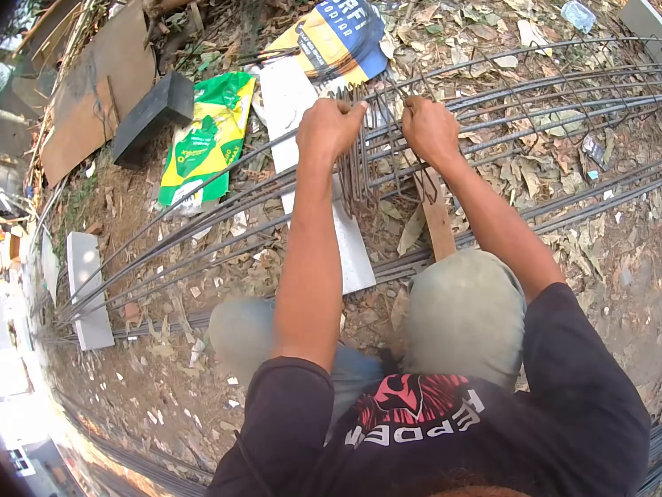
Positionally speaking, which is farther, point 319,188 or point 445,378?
point 319,188

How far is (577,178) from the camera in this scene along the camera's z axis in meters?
0.48

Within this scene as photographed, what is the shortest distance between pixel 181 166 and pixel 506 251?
95.0 cm

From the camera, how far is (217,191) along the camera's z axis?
0.73 metres

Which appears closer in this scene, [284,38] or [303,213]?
[303,213]

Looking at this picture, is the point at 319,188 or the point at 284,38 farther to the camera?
the point at 284,38

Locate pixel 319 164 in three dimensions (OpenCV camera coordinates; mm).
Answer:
(-16, -100, 319)

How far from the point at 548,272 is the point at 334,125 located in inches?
13.06

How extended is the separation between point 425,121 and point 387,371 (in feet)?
1.45

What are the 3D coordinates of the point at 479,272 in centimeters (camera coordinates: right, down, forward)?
(14.6, 2.5, 24.4)

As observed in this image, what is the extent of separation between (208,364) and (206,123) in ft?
2.73

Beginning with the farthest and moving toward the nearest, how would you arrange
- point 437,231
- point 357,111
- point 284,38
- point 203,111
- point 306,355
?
point 203,111 > point 284,38 > point 437,231 > point 357,111 > point 306,355

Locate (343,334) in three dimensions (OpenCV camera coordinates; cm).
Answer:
(2.9, 22.2, 69.2)

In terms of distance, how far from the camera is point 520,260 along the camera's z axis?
0.932 feet

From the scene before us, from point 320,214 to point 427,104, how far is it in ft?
0.80

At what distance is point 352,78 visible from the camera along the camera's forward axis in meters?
0.68

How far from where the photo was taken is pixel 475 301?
9.13 inches

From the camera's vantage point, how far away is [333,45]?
2.265 feet

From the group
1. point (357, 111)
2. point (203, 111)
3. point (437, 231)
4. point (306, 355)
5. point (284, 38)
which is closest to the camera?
point (306, 355)

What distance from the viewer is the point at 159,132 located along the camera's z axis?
0.90 m

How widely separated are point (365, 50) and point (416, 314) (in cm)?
74.8

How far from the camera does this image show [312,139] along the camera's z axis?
0.33 metres

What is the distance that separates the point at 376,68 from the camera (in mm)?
646
